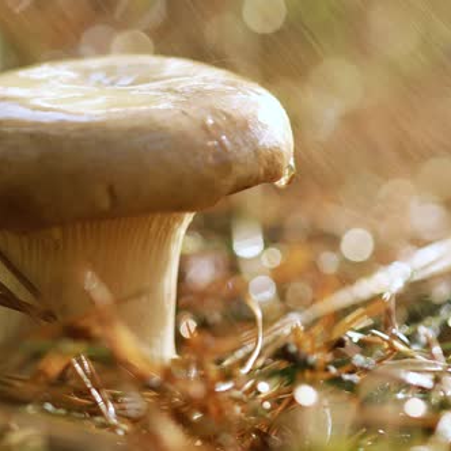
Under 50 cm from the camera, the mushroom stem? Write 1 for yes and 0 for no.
1
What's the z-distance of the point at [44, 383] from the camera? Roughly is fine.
19 cm
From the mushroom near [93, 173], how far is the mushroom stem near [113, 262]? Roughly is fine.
3 cm
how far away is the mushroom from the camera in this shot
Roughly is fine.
19 cm
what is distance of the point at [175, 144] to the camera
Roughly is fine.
19 cm
